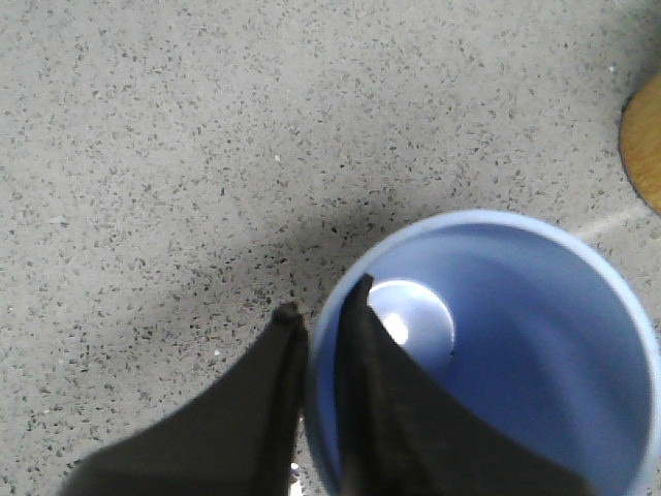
Less than 4 centimetres between the lens and pixel (257, 378)? Write 1 for yes and 0 for no.
0

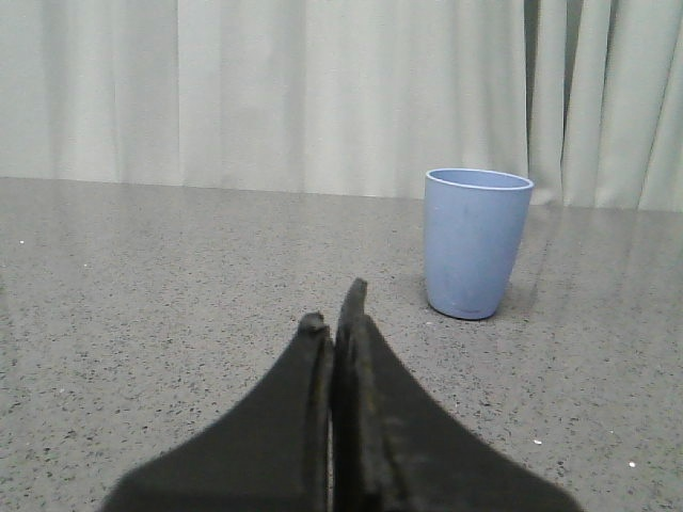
Less than 200 centimetres between the lens and pixel (274, 92)? Write 1 for yes and 0 for no.
1

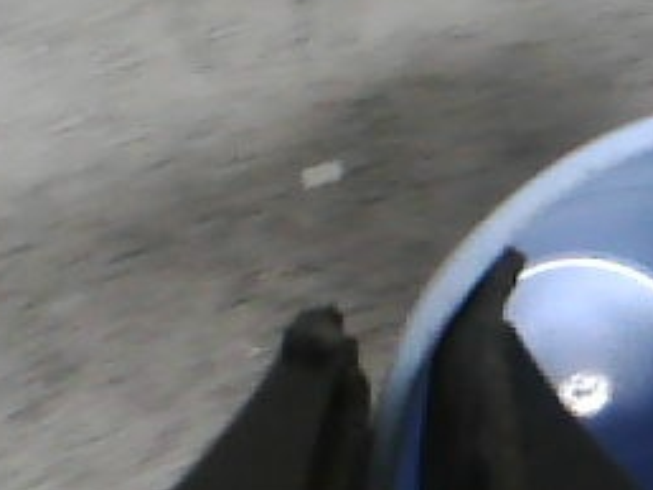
Less than 10 centimetres between the lens and pixel (67, 145)? Write 1 for yes and 0 for no.
0

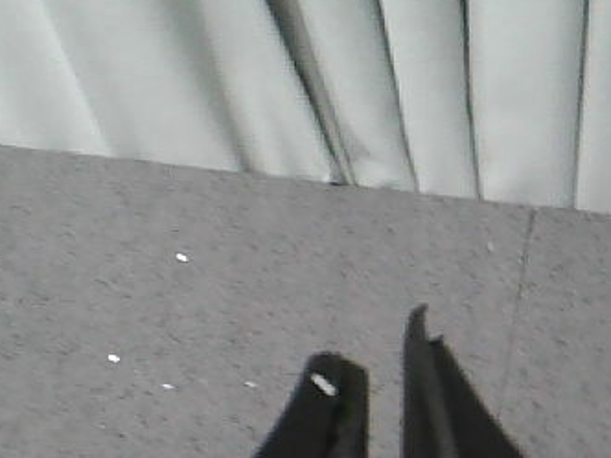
Less than 40 centimetres between the lens and pixel (396, 186)? Write 1 for yes and 0 for no.
0

